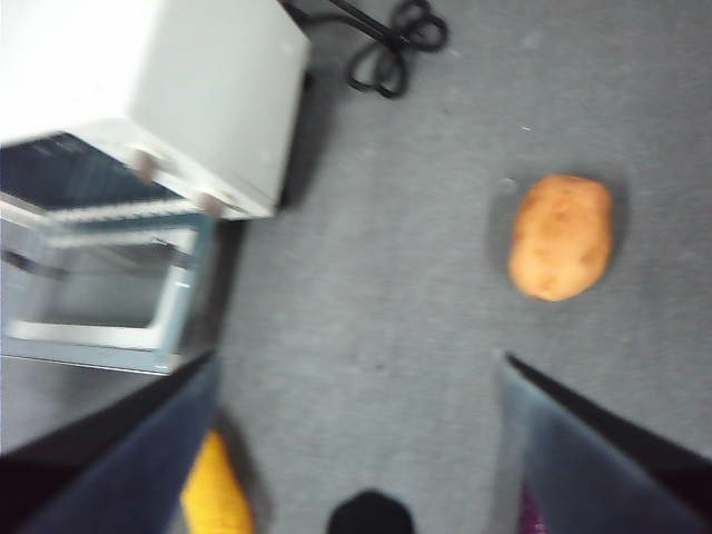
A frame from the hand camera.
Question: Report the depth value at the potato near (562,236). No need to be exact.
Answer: The image puts the potato near (562,236) at a depth of 33 cm.

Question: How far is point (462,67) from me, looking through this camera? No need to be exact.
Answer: The camera sees point (462,67) at a depth of 48 cm.

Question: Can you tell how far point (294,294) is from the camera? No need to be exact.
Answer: As far as I can tell, point (294,294) is 48 cm from the camera.

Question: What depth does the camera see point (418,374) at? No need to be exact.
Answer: Relative to the camera, point (418,374) sits at a depth of 40 cm.

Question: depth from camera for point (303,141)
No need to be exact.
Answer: Relative to the camera, point (303,141) sits at a depth of 54 cm.

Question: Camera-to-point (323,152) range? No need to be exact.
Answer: As far as I can tell, point (323,152) is 52 cm from the camera.

